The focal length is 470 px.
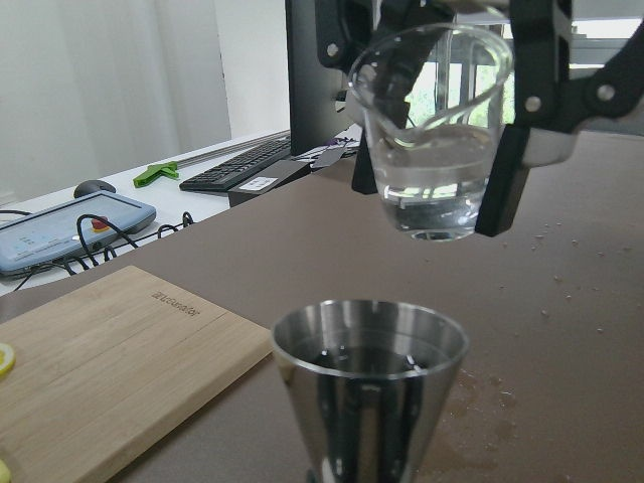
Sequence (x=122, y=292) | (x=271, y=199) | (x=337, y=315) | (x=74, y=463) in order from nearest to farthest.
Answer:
(x=337, y=315)
(x=74, y=463)
(x=122, y=292)
(x=271, y=199)

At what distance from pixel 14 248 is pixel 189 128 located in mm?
1792

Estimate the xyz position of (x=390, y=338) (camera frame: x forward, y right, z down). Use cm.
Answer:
(22.5, 3.3, 4.5)

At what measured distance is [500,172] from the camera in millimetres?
147

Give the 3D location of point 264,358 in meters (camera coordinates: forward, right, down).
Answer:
(0.421, -0.053, 0.103)

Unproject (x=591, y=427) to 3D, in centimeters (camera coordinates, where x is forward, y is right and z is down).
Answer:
(33.7, 19.4, 13.2)

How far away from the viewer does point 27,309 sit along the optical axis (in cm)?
50.6

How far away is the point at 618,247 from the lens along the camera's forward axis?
1.914 ft

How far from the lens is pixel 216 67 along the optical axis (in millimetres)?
2245

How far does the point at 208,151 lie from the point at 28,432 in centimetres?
125.8

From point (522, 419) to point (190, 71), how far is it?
93.20 inches

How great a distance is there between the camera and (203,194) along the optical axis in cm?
111.5

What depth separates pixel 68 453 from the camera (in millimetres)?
317

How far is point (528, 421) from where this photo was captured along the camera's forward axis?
34.5 centimetres

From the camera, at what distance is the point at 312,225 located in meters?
0.682

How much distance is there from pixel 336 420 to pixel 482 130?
108mm

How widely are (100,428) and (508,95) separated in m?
0.341

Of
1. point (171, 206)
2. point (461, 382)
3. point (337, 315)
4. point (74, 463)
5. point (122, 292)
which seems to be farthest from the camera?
point (171, 206)

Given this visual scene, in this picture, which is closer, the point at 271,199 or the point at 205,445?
the point at 205,445

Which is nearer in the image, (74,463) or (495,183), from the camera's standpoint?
(495,183)

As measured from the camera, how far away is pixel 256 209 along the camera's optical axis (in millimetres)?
749

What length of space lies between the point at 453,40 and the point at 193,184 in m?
1.075

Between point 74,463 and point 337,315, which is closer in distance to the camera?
point 337,315
